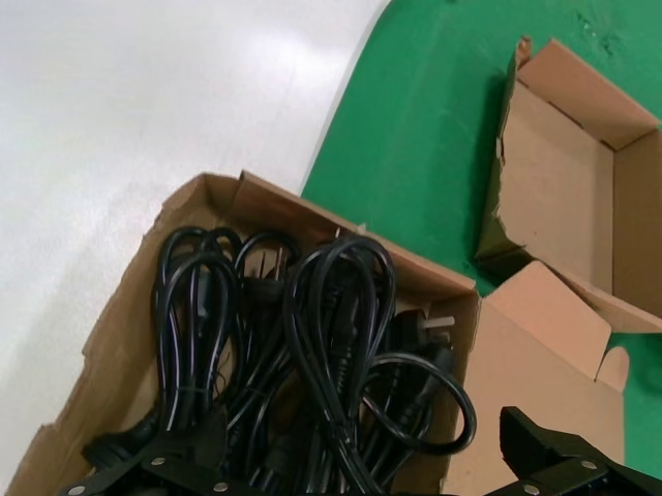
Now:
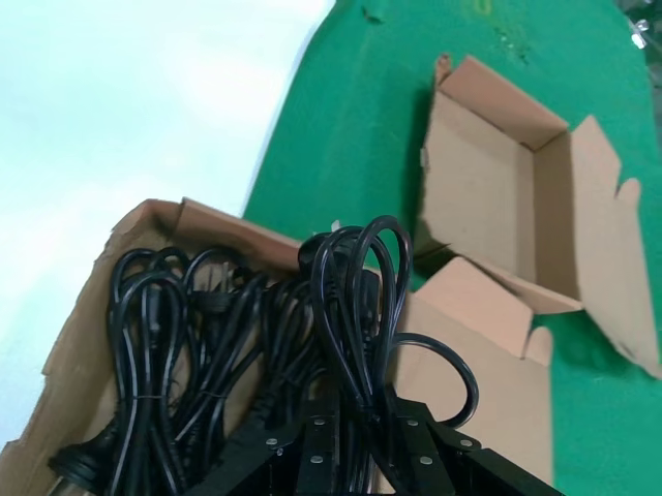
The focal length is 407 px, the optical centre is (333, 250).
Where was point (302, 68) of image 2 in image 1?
[369, 46]
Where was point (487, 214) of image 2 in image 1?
[561, 217]
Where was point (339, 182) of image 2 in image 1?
[403, 170]
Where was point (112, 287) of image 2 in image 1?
[159, 267]
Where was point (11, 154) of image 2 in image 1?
[66, 118]
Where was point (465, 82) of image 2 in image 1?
[546, 69]
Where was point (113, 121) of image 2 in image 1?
[170, 90]
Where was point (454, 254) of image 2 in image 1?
[531, 258]
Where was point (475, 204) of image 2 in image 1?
[548, 204]
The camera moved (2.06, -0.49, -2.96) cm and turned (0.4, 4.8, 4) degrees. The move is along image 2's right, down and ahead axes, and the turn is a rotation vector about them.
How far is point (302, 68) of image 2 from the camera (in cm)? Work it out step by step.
In image 1: (369, 46)
Lens distortion: small
Without the rotation = (369, 46) rotated by (-0.4, -4.8, -4) degrees = (321, 49)
Disparity in x = 321 - 302 = 19 px
Pixels from centre = 321 - 333 = -12 px
Depth = (focal length × move right - pixels from centre × move ahead) / disparity = (407 × 2.06 - (-12) × (-2.96)) / 19 = (838.42 - 35.52) / 19 = 802.9 / 19 = 42.3 cm
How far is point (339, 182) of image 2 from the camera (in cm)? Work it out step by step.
In image 1: (403, 170)
Lens distortion: small
Without the rotation = (403, 170) rotated by (-0.4, -4.8, -4) degrees = (363, 170)
Disparity in x = 363 - 339 = 24 px
Pixels from centre = 363 - 333 = 30 px
Depth = (focal length × move right - pixels from centre × move ahead) / disparity = (407 × 2.06 - 30 × (-2.96)) / 24 = (838.42 - (-88.8)) / 24 = 927.22 / 24 = 38.6 cm
